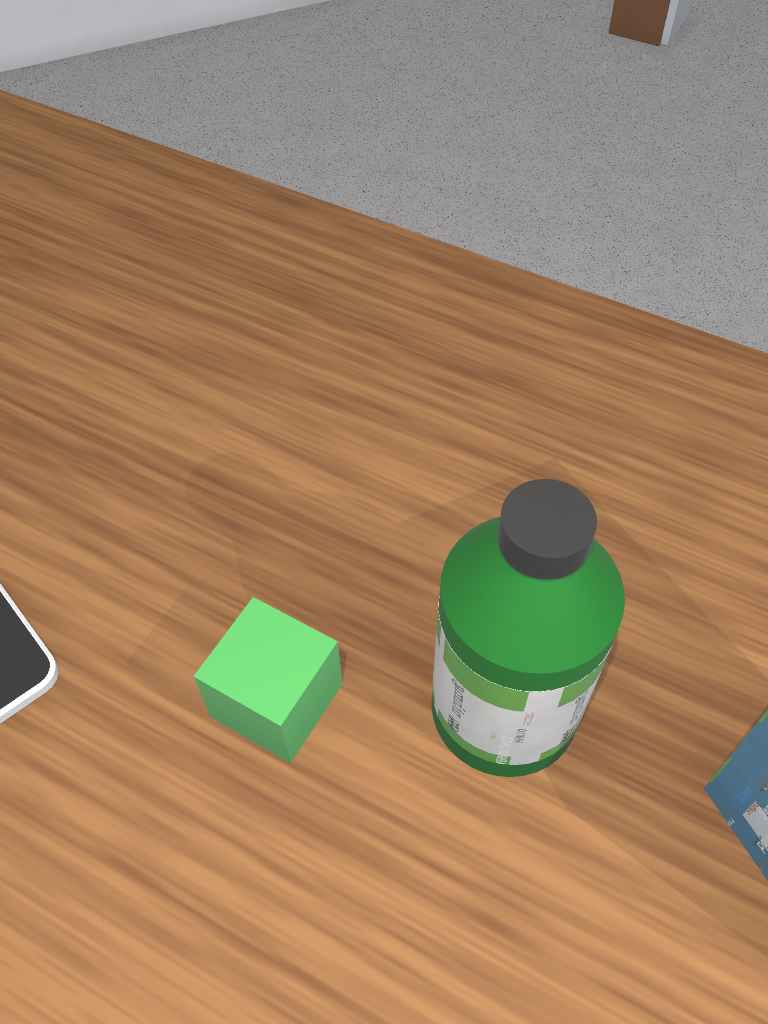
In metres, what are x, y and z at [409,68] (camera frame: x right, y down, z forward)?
(0.062, -1.087, 2.319)

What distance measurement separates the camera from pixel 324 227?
60.3cm

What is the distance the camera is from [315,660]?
0.385 meters

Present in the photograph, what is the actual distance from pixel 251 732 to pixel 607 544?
0.638ft

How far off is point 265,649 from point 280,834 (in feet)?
0.249

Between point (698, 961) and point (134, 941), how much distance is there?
0.707ft

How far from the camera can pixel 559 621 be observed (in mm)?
309

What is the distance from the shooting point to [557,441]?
0.502 meters

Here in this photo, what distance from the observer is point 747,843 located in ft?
1.240

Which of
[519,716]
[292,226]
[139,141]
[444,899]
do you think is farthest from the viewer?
[139,141]

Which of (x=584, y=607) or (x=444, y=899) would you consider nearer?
(x=584, y=607)

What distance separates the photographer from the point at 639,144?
2.135 m

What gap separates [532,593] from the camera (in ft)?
1.000

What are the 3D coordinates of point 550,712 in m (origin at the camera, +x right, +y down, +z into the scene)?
(0.061, 0.073, 0.345)

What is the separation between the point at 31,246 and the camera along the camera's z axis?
596 mm

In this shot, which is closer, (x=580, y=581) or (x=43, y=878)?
(x=580, y=581)

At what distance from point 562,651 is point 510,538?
0.156ft

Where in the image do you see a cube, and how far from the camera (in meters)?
(270, 679), 0.381 meters
